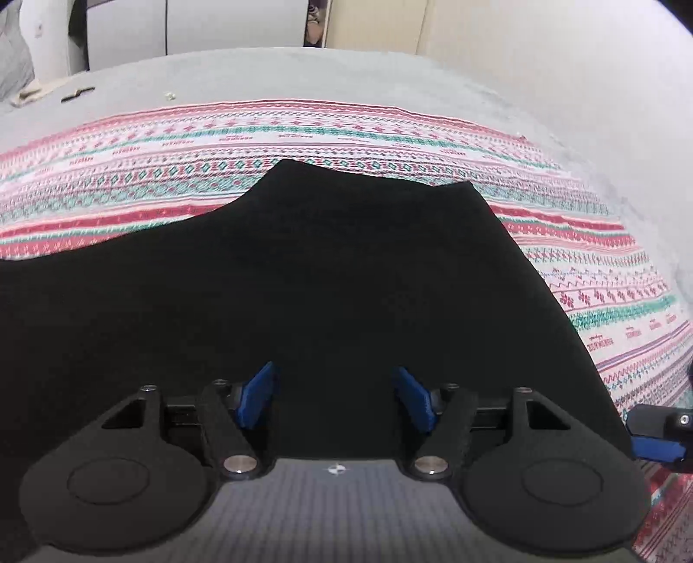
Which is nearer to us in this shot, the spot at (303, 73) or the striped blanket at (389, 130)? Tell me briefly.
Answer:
Closer: the striped blanket
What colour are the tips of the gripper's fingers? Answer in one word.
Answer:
Blue
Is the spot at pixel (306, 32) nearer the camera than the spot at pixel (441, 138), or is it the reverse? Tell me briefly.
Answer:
The spot at pixel (441, 138), I think.
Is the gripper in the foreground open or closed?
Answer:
The gripper is open.
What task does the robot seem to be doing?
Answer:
It seems to be handling a black piece of fabric, perhaps to fold or spread it.
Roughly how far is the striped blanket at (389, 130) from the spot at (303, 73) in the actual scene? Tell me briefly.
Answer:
About 0.348 m, straight-line.
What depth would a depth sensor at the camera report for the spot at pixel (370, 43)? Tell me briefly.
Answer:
Approximately 1.569 m.
